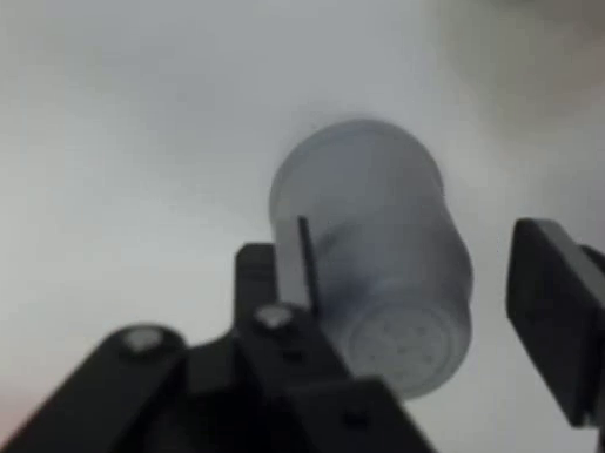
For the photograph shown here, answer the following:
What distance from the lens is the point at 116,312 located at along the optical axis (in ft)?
0.800

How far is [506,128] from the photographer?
0.231 meters

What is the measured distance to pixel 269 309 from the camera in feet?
0.424

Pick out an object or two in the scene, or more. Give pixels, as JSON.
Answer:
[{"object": "cup", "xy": [381, 220]}]

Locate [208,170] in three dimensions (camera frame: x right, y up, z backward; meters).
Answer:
(-0.025, 0.015, -0.229)

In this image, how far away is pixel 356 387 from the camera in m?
0.105

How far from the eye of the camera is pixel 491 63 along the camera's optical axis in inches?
8.80

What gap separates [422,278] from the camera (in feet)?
0.536

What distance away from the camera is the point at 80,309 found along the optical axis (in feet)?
0.797

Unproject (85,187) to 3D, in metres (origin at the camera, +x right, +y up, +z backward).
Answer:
(-0.059, 0.011, -0.229)

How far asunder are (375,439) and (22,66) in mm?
158

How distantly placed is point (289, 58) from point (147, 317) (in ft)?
0.277

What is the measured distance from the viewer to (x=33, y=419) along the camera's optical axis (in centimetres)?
10.3

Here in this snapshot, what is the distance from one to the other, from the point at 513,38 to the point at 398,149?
0.042m

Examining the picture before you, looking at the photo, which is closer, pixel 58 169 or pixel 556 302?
pixel 556 302

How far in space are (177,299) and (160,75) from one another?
0.064 meters

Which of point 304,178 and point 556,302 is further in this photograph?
point 304,178

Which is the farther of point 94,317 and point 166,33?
point 94,317
